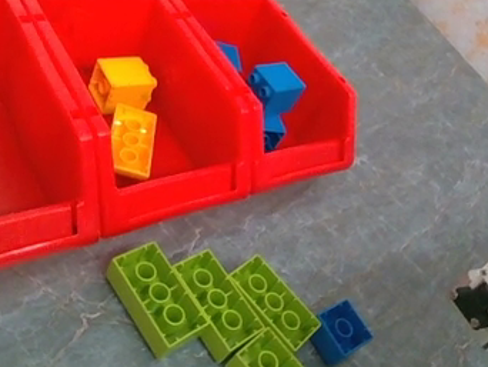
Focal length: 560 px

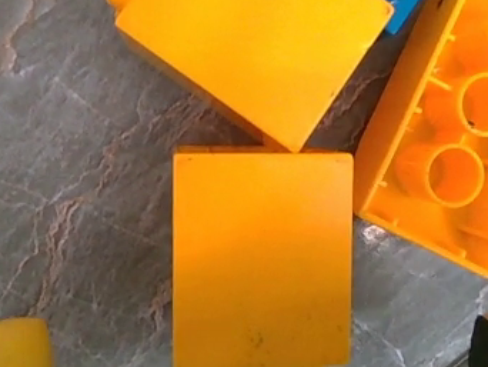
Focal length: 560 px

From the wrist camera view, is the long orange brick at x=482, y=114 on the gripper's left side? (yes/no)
No.
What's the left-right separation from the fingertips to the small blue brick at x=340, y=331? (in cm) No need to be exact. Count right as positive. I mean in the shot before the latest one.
6
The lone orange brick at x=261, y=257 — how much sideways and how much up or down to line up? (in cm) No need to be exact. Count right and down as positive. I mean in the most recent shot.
(0, -1)
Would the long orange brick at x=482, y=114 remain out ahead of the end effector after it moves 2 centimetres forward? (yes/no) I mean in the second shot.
Yes.
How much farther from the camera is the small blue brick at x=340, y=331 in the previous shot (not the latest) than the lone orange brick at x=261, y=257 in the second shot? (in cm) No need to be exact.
29
